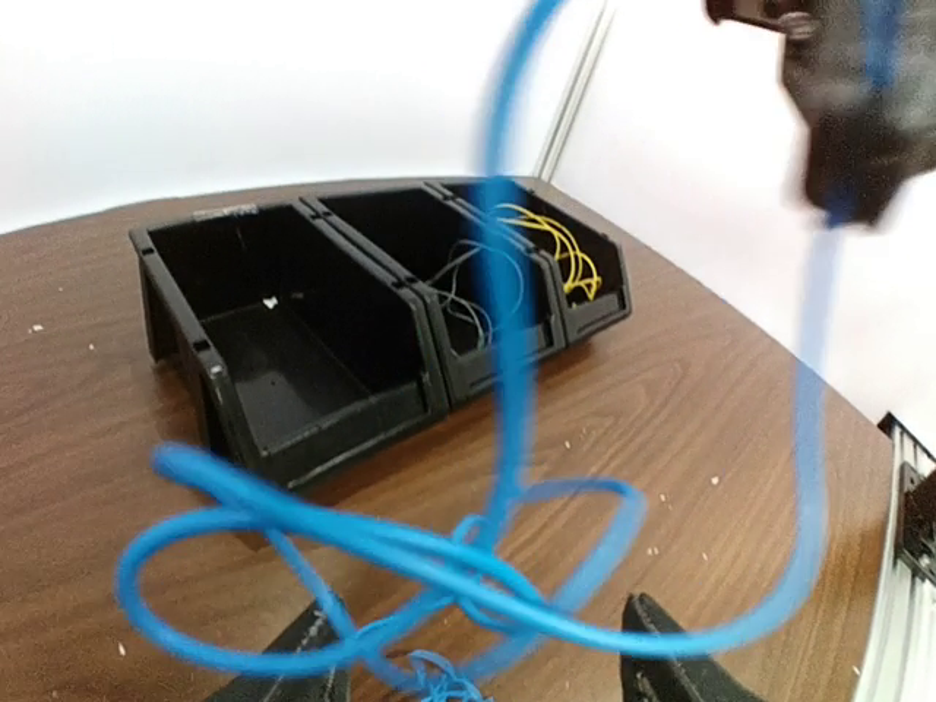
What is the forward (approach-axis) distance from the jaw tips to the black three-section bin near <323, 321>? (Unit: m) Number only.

0.236

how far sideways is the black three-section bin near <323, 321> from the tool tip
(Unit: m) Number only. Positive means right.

-0.108

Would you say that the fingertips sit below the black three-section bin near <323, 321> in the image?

yes

